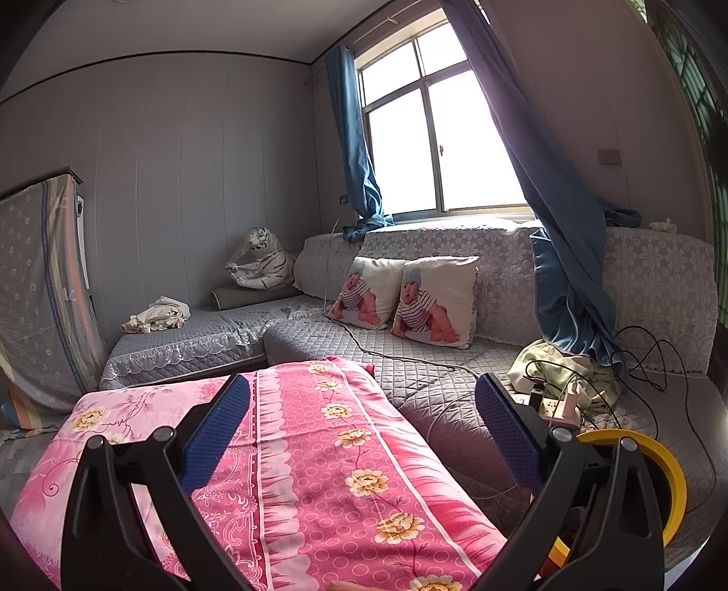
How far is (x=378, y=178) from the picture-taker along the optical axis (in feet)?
7.291

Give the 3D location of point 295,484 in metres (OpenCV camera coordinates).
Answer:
(-0.086, 0.240, 0.289)

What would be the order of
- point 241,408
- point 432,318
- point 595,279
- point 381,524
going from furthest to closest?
point 432,318
point 595,279
point 381,524
point 241,408

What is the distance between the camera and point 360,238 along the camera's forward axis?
1861 millimetres

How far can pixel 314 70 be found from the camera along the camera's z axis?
7.763 ft

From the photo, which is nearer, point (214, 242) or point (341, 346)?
point (341, 346)

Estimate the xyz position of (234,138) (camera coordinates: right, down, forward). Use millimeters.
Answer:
(-1192, -1449, 2084)

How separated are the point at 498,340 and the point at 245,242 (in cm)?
189.0

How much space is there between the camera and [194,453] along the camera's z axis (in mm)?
65

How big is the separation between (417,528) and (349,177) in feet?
6.807

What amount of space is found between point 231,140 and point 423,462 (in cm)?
272.7

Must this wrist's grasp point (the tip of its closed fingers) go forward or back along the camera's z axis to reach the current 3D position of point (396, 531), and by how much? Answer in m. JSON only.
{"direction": "forward", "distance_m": 0.077}

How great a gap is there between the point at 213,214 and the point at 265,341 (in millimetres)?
1388

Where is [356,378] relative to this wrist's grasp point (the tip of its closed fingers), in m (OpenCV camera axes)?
(-0.018, 0.139, 0.443)

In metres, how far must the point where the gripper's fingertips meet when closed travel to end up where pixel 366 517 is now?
0.230

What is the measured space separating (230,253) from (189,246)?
0.378 meters

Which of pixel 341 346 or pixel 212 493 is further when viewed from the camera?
pixel 341 346

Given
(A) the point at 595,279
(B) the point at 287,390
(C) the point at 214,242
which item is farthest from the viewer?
(C) the point at 214,242

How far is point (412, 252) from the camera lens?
4.833ft

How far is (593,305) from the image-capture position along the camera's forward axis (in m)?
0.661

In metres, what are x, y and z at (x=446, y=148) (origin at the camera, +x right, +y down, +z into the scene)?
(0.574, -1.022, 1.693)

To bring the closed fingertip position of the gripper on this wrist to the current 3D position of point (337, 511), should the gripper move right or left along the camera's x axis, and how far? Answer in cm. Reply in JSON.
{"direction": "left", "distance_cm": 3.1}

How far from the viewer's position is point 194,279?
2.040m

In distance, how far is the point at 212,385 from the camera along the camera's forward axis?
1.744 feet

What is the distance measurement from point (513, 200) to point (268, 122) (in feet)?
7.564

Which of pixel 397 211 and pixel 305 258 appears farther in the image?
pixel 305 258

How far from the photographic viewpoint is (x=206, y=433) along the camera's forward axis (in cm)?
7.5
